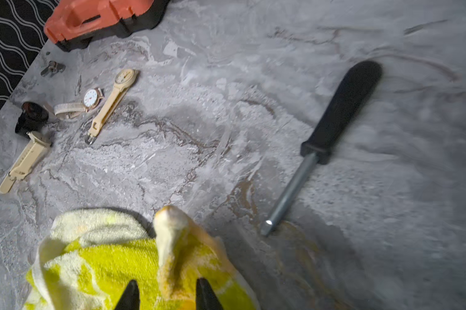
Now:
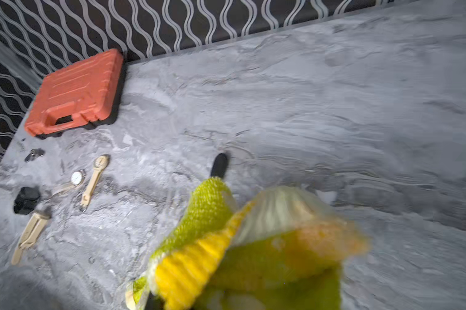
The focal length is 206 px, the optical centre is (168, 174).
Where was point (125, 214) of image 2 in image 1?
[144, 157]
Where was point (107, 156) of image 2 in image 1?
[137, 71]
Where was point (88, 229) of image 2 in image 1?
[90, 169]
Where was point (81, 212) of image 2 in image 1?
[86, 144]
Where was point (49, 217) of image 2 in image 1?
[50, 145]
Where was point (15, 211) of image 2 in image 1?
[16, 130]
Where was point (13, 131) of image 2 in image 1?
[41, 45]
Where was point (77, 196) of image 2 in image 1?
[87, 123]
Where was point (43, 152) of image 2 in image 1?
[63, 66]
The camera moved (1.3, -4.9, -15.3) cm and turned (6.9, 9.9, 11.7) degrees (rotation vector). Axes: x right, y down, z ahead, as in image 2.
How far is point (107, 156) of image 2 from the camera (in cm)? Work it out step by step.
In image 1: (137, 71)
Lens distortion: small, but non-square pixels can throw off triangulation
Estimated depth: about 45.3 cm
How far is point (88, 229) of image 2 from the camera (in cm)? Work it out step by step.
In image 1: (90, 169)
Lens distortion: small
With the camera's turn undone = (90, 169) rotated by (-6.9, -9.9, -11.7) degrees = (49, 216)
Shift in x = 49 - 88 = -39 px
Pixels from centre = 49 - 168 = -119 px
Depth = (focal length * move right - pixels from centre * move ahead) / shift = (206 * 1.3 - (-119) * (-15.3)) / (-39) = (267.8 - 1820.7) / (-39) = -1552.9 / (-39) = 39.8 cm
